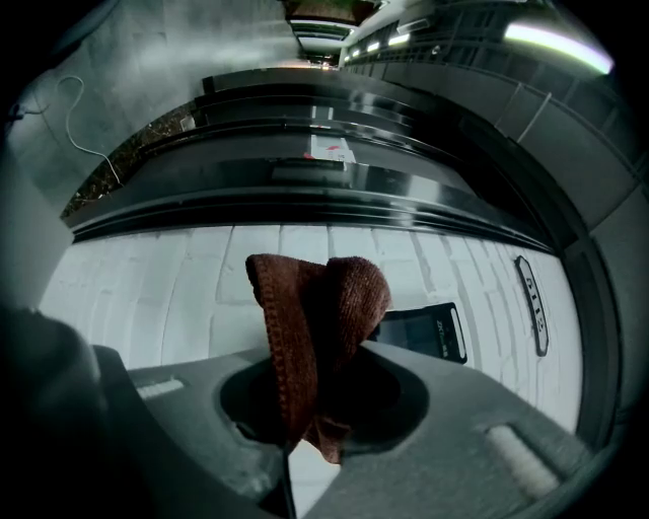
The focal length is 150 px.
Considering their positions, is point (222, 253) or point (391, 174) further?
point (391, 174)

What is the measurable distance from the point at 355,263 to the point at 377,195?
0.461 feet

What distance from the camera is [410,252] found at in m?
0.196

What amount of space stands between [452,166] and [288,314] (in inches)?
61.11

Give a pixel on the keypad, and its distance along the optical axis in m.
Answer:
(424, 330), 0.124 m

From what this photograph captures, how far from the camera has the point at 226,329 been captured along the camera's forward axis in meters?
0.127

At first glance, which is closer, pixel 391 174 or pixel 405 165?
pixel 391 174

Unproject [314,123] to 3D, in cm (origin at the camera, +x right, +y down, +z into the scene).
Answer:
(-6.1, -80.9, 74.2)

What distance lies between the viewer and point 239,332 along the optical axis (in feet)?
0.419

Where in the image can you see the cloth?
(319, 314)

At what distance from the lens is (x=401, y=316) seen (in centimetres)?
12.9

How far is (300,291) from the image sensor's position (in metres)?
0.089

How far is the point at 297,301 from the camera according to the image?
0.265ft

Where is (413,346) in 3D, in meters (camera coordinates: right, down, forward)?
(0.080, 0.080, 0.116)

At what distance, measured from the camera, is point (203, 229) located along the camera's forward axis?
0.175 m

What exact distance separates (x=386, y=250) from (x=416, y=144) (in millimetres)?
1130

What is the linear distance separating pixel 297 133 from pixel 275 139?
159mm

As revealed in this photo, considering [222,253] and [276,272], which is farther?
[222,253]

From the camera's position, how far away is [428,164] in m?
0.829
